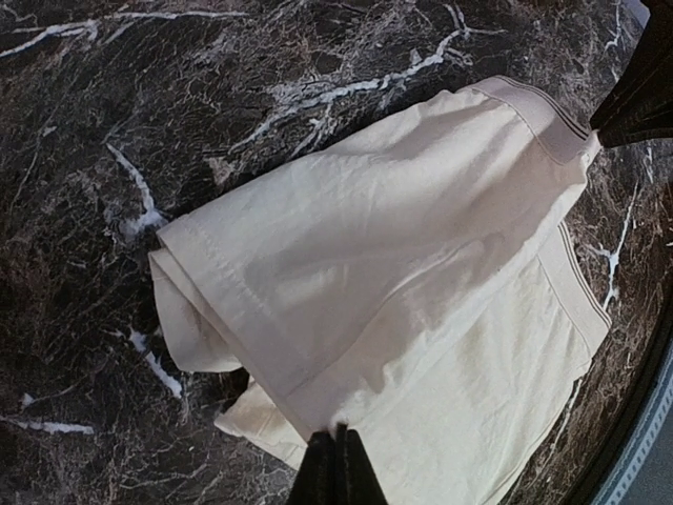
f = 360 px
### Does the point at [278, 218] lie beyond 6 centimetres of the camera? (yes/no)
Yes

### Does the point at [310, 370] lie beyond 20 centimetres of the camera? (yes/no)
No

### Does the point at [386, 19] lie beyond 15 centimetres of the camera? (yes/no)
Yes

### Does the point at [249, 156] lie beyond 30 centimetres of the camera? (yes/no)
No

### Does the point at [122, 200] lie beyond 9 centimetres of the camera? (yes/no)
Yes

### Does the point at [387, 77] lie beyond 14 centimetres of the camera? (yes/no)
Yes

